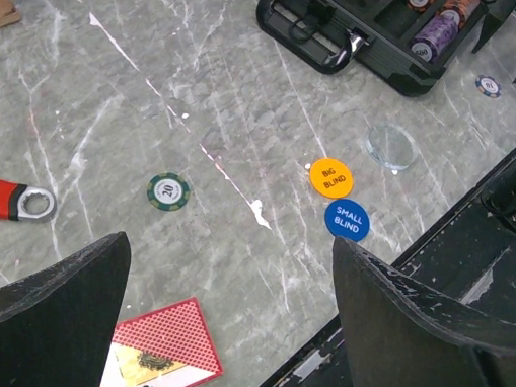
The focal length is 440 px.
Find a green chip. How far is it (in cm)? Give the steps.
Location: (168, 191)
Edge pixels: (153, 177), (182, 206)
Span in the image = sqrt((182 - 153)**2 + (206 - 177)**2) = 41 px
True span ~ 4.1 cm
Distance = focal length * true span / span in the image = 440 * 4.1 / 41 = 44.0 cm
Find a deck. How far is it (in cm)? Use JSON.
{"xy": [169, 354], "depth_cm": 33.6}
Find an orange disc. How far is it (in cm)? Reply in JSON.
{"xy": [329, 177], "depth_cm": 47.2}
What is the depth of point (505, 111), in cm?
60.0
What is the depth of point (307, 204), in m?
0.453
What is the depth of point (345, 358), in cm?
38.8
